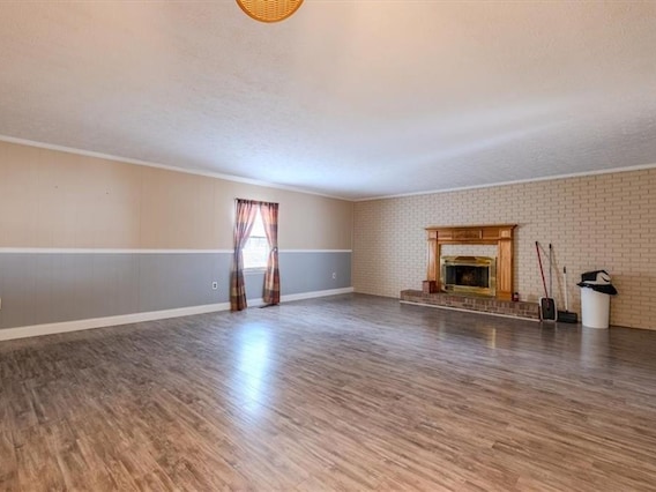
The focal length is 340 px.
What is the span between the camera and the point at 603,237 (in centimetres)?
564

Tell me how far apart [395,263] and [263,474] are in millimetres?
6855

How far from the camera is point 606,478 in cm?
180

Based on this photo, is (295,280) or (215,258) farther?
(295,280)

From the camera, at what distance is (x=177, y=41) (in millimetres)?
2210

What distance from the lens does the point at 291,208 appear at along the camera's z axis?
7.68m

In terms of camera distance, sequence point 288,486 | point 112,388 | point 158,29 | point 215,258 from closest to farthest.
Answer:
point 288,486 < point 158,29 < point 112,388 < point 215,258

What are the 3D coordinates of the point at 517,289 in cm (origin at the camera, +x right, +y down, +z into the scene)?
(361, 83, 647)

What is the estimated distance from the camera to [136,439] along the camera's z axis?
6.90 ft

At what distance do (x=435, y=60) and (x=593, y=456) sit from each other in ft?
8.86

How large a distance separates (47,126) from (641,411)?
6.26 metres

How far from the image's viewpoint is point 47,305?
4559mm

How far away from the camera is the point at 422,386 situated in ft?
9.78

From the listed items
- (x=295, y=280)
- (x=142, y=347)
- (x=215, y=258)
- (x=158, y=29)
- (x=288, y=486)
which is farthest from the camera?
(x=295, y=280)

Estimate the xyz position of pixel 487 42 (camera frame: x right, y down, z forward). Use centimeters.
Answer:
(103, -132, 220)

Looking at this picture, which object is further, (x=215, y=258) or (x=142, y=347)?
(x=215, y=258)

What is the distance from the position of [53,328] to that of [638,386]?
6.67 metres

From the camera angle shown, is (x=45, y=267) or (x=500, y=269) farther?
(x=500, y=269)

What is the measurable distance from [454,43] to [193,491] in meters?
2.98

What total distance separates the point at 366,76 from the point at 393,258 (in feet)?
19.9

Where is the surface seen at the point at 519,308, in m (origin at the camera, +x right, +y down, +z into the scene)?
(3.39, 1.12, 6.05)

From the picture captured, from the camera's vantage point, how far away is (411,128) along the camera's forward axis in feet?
12.4

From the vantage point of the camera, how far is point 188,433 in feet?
7.15
